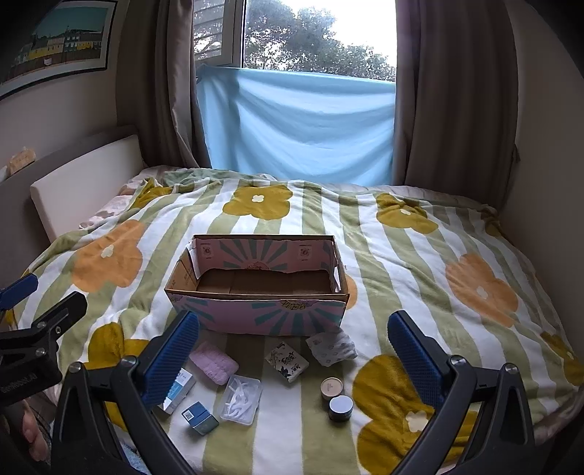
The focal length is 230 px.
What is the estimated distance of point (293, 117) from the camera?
87.8cm

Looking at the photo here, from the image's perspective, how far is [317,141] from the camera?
927mm

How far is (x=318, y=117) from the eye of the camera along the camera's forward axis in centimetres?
86.6

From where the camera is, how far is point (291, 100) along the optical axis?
0.832 meters

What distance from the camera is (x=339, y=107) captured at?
824mm

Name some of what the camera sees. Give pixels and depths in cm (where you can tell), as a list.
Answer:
- small dark blue box [200,417]
- patterned square packet [287,361]
- light blue carton [177,391]
- blue cloth [296,124]: 89.7 cm
- pink pouch [214,362]
- clear plastic case [241,399]

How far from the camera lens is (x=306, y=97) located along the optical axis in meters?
0.817

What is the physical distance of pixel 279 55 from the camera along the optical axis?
753mm
